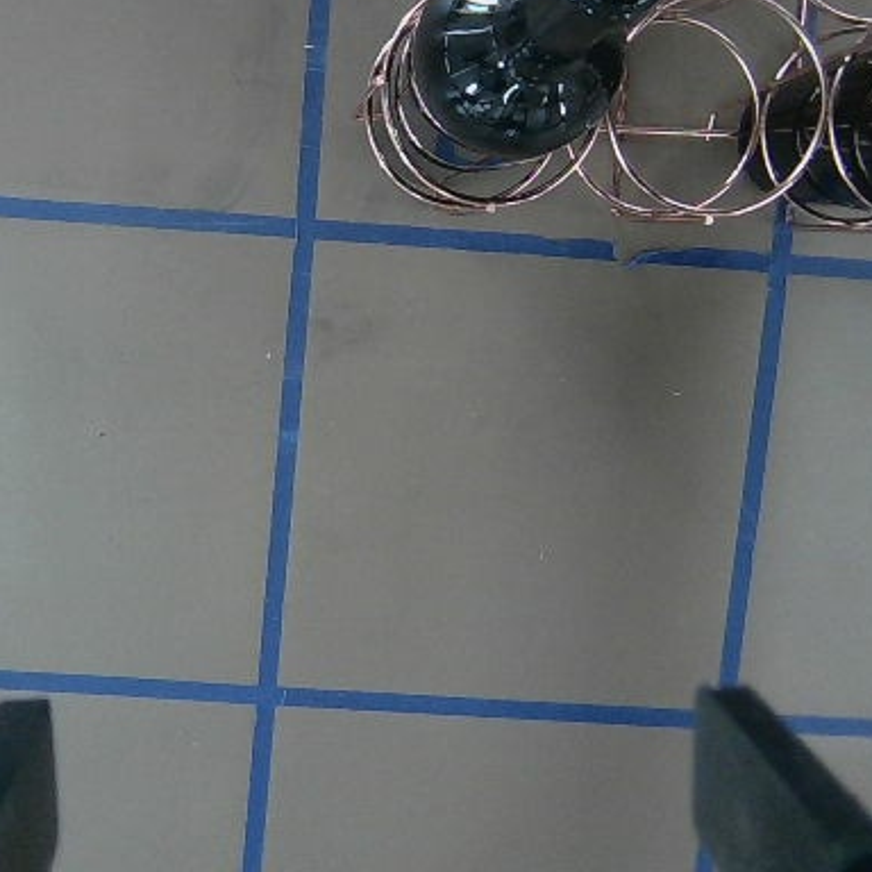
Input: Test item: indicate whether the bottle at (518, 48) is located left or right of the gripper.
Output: The side of the gripper that the bottle at (518, 48) is on is the right.
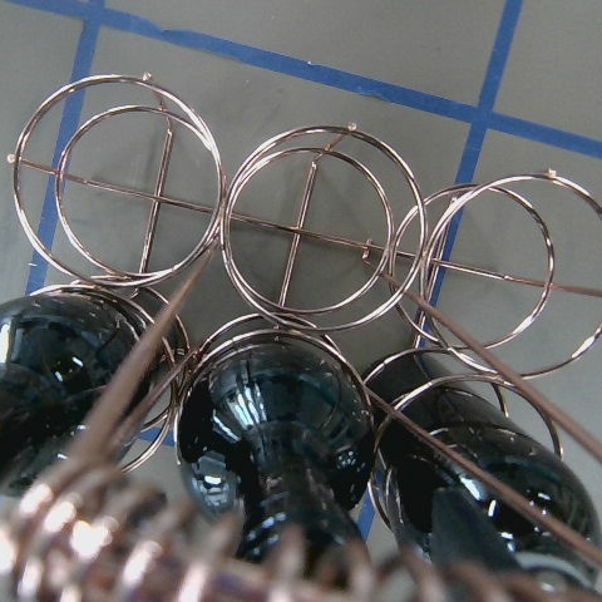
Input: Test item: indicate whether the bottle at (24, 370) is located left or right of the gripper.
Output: The side of the gripper that the bottle at (24, 370) is on is the left.
